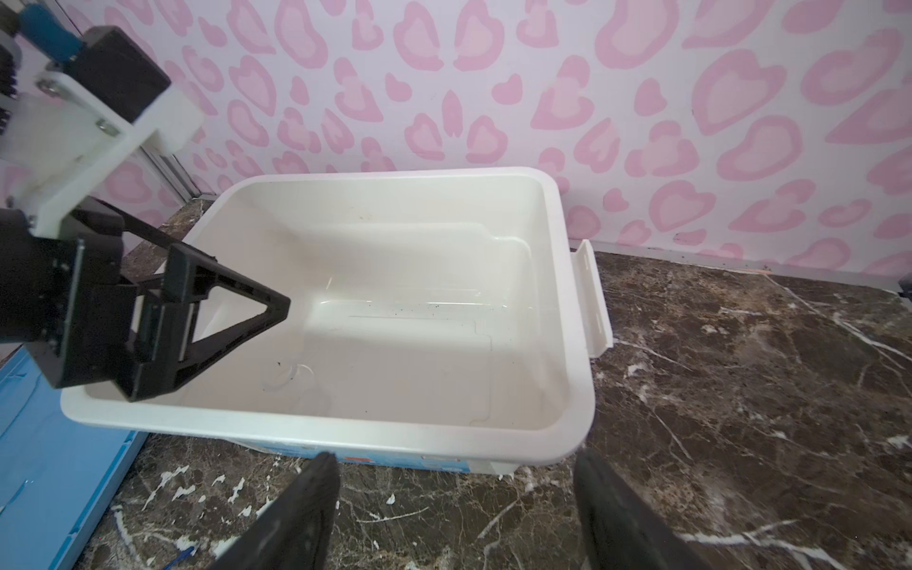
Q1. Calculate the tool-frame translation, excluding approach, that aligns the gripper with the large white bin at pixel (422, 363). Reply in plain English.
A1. The gripper should go 32 mm left and 156 mm down.

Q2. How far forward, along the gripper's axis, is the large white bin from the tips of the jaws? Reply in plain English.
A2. 235 mm in the pointing direction.

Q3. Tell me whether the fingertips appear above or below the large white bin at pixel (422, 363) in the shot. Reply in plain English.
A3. In the shot, the fingertips are below the large white bin at pixel (422, 363).

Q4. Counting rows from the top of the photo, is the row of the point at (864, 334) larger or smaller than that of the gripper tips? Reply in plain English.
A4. The row number is smaller for the point at (864, 334).

